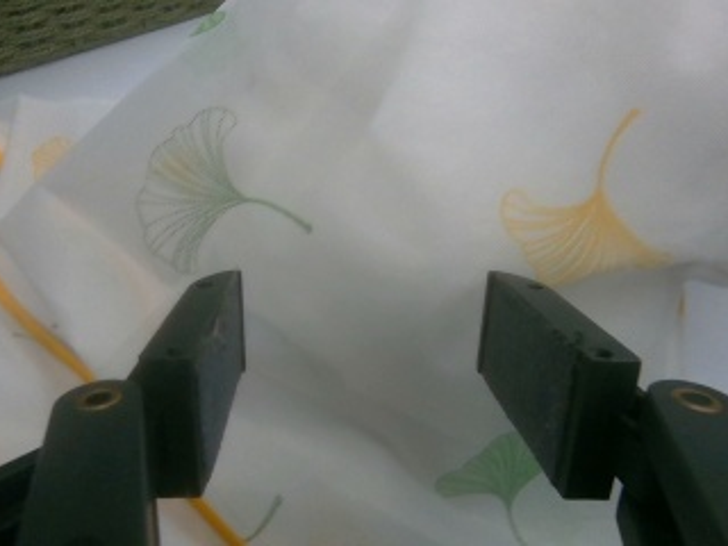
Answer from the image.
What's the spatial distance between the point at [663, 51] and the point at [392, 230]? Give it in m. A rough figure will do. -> 0.09
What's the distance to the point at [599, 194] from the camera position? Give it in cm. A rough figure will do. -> 14
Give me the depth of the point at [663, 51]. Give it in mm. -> 141
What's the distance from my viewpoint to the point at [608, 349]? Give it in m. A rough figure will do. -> 0.08
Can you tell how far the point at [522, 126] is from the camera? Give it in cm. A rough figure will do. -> 14
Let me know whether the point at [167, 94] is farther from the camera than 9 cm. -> yep
